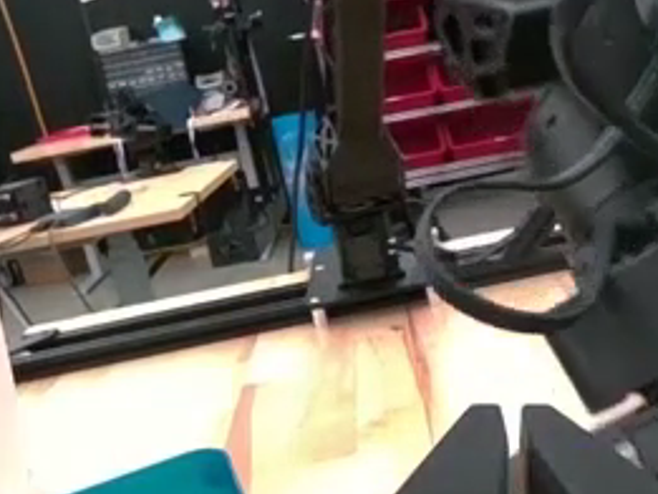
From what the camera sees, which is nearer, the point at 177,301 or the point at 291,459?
the point at 291,459

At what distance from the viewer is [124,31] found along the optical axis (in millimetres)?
4597

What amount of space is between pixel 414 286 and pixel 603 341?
495 mm

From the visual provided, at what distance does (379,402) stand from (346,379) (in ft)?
0.190

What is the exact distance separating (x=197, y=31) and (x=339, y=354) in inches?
163.75

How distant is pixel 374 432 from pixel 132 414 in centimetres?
22.5

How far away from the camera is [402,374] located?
0.619 m

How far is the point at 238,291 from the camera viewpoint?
34.09 inches

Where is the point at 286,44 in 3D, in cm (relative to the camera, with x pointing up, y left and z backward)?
(109.9, 21.5, -461.5)

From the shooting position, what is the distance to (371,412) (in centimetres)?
57.0

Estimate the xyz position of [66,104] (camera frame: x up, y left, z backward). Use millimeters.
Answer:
(750, 1378, -4647)

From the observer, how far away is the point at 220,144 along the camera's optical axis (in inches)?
169.75

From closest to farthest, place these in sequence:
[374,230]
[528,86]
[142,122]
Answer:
[528,86], [374,230], [142,122]

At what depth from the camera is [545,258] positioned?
760 mm

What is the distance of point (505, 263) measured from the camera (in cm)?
76.0

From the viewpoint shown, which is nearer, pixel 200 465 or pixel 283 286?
pixel 200 465

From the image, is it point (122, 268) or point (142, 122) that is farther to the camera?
point (142, 122)

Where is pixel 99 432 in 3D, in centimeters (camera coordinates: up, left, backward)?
(-14.4, 17.5, -65.1)

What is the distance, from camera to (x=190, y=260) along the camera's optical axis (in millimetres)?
2573

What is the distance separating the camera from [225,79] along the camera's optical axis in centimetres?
451.9

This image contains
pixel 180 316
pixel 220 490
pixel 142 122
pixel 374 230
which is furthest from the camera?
pixel 142 122

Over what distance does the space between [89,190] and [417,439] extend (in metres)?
2.119

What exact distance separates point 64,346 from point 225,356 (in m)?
0.183
